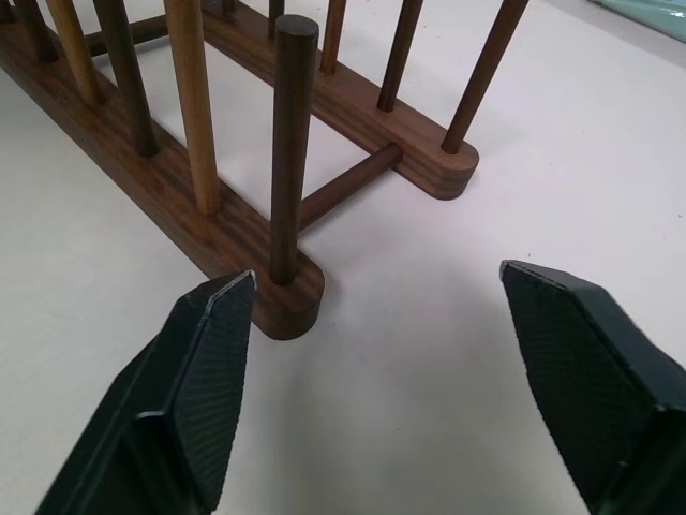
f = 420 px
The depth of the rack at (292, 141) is 9.3 centimetres.
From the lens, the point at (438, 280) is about 15.3 centimetres away.
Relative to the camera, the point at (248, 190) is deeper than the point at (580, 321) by 10.1 centimetres.
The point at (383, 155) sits 18.0 centimetres from the camera.
